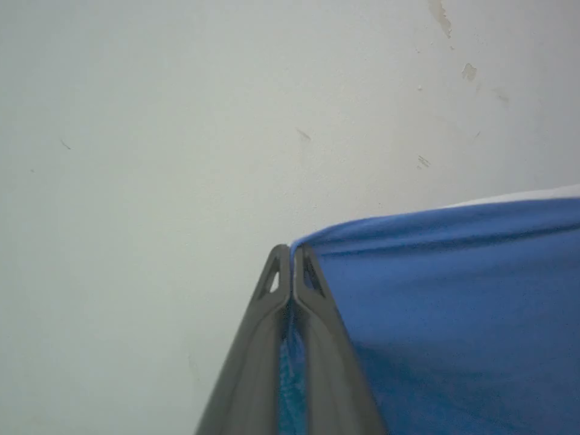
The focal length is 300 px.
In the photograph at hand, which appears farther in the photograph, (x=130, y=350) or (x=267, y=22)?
(x=267, y=22)

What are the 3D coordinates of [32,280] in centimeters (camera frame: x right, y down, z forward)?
(-22.7, 5.5, 26.0)

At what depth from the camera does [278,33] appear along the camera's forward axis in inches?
13.50

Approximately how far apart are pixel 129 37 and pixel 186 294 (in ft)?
0.922

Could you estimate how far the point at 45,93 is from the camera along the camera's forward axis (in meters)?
0.298

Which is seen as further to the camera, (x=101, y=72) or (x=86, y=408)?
(x=101, y=72)

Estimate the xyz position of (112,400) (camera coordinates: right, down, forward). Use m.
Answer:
(-0.174, 0.179, 0.283)

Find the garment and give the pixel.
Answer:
[489,302]

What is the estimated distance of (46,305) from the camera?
0.264 meters

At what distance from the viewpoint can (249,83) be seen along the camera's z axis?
34.3 cm

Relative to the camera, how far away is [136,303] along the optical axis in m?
0.310

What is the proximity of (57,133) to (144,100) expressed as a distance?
0.091 m

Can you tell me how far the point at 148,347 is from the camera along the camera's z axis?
31.8cm

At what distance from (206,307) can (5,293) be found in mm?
184

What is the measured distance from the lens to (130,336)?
307 millimetres

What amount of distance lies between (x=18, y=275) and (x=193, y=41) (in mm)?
283

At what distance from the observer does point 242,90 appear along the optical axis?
0.342m
